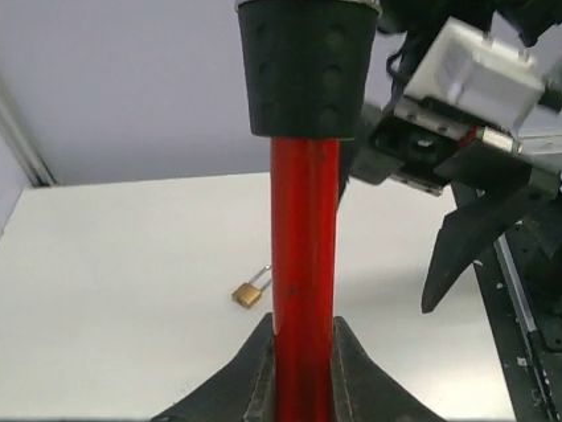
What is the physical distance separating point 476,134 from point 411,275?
0.411 meters

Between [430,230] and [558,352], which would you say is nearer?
[558,352]

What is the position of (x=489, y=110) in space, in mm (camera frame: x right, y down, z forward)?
(104, -50, 253)

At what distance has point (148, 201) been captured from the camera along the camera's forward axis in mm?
835

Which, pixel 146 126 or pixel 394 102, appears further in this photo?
pixel 146 126

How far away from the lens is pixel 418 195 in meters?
0.783

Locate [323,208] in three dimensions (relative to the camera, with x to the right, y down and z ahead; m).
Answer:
(0.008, 0.000, 0.092)

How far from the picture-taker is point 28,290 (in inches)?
28.76

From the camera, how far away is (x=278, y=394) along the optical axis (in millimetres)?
109

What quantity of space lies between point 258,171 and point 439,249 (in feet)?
1.972

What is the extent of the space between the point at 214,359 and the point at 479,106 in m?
0.468

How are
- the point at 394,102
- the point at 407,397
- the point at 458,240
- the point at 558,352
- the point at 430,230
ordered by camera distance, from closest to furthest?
1. the point at 407,397
2. the point at 394,102
3. the point at 458,240
4. the point at 558,352
5. the point at 430,230

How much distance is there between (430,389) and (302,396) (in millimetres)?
509

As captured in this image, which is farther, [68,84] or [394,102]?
[68,84]

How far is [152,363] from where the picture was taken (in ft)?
2.049

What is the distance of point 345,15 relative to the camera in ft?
0.255

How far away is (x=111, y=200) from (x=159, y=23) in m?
0.281

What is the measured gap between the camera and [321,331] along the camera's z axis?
0.335ft

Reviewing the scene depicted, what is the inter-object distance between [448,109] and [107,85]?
2.145ft

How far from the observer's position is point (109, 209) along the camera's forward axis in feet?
2.730

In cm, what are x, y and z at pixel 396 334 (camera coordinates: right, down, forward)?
(14.1, 15.1, 61.5)

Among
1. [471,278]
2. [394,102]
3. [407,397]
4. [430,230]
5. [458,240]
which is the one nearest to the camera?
[407,397]

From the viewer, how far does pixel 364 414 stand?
0.077 metres
